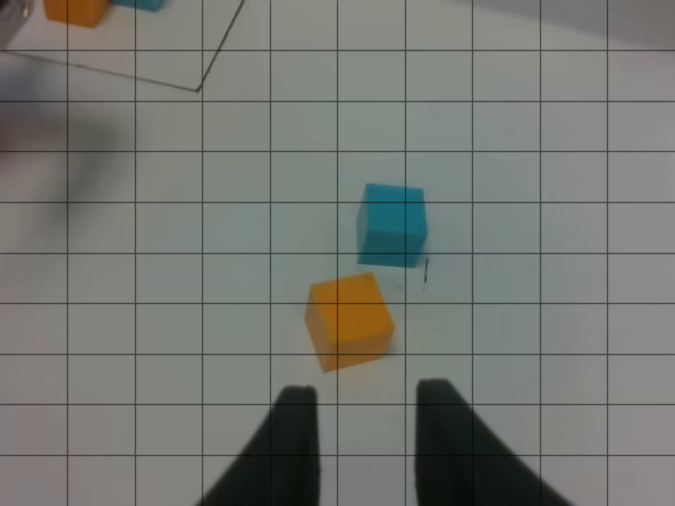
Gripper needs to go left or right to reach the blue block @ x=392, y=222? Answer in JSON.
{"answer": "right"}
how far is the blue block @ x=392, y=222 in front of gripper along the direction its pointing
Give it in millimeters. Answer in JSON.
{"answer_mm": 294}
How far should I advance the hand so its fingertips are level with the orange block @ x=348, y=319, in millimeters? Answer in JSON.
{"answer_mm": 227}
